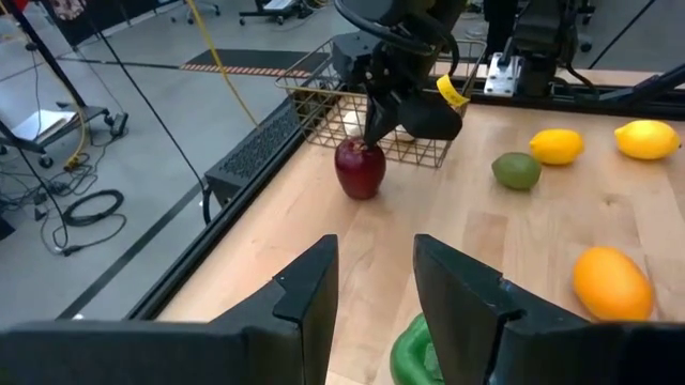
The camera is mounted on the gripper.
farther from camera: the apple located at (360,170) or the green pepper located at (412,353)?
=> The apple.
farther from camera: the surface at (101,265) or the surface at (138,111)?
=> The surface at (138,111).
farther from camera: the surface at (419,95) or the surface at (654,80)?
=> The surface at (654,80).
